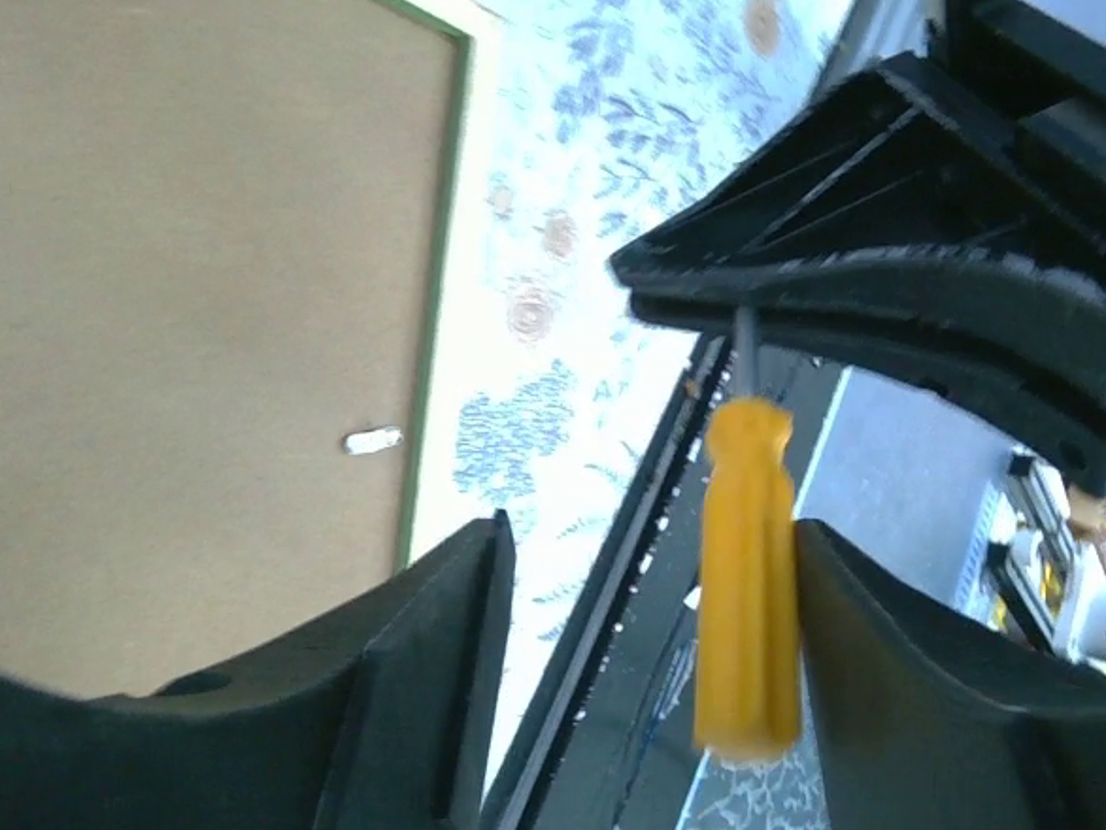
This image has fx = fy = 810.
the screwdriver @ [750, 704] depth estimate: 12.5 cm
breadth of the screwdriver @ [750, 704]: 1.6 cm
